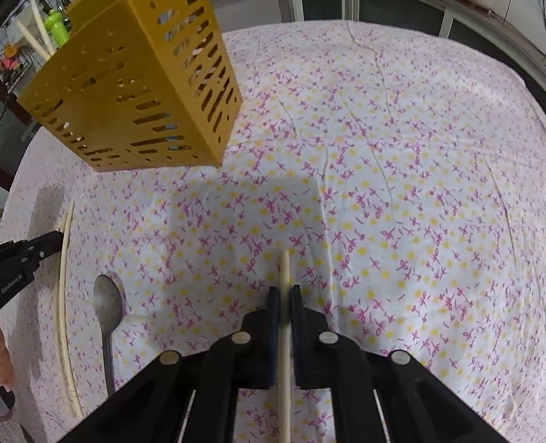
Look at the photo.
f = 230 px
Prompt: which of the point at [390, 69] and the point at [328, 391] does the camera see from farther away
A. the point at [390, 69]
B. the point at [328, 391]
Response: A.

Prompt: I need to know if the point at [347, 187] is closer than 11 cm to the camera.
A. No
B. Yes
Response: A.

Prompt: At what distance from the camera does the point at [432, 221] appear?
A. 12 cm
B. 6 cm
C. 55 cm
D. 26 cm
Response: A.

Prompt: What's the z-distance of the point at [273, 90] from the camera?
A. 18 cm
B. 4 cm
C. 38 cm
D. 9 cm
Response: A.

